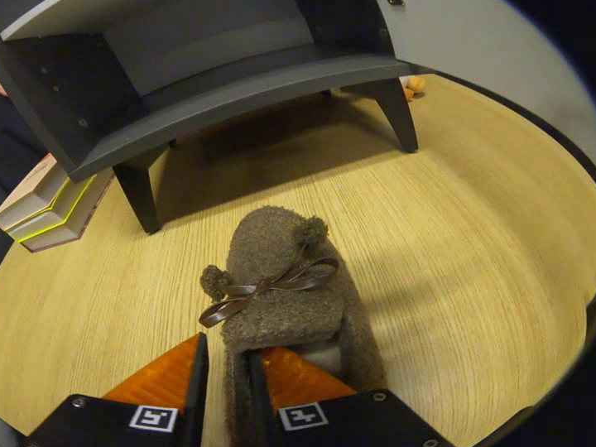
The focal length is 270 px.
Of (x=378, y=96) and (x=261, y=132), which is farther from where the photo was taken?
(x=261, y=132)

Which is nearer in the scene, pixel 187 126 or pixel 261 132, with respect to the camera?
pixel 187 126

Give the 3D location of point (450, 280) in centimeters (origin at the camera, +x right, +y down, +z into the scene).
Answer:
(11.4, 4.4, 17.1)

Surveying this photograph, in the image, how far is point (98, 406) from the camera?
0.050 m

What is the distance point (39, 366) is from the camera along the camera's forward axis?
146 millimetres

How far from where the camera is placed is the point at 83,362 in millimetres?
155

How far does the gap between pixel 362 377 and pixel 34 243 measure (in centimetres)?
50.0

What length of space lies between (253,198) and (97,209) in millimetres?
279

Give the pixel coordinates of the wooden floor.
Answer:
(481, 249)

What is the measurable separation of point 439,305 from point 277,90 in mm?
213

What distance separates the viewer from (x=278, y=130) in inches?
15.21

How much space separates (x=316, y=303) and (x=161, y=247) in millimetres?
194

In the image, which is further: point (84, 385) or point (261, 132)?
point (261, 132)

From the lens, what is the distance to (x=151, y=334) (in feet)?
0.583

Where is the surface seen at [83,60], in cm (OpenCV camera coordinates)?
(-24.5, -24.6, 19.8)

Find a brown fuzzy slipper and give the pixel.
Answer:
(278, 283)

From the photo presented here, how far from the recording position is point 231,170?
329mm

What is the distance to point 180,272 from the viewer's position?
22.2 centimetres

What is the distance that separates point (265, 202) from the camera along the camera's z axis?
26.9 centimetres

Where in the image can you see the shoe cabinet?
(199, 77)
